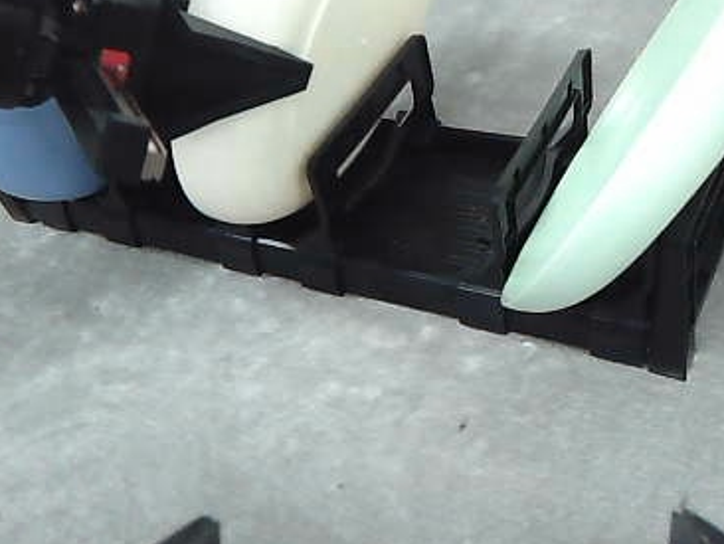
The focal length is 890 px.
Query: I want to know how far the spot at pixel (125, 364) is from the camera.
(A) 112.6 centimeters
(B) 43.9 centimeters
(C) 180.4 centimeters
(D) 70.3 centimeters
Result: (B)
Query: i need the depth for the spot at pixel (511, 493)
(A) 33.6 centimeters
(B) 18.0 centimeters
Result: (A)
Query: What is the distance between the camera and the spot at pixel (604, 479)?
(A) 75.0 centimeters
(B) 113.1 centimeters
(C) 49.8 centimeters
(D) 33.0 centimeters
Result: (D)
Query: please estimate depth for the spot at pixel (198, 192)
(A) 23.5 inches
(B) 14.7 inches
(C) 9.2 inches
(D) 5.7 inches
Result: (B)
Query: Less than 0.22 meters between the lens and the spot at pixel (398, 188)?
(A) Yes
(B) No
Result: (B)
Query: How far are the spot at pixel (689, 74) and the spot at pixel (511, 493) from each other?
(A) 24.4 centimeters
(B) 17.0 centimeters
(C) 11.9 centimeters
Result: (B)
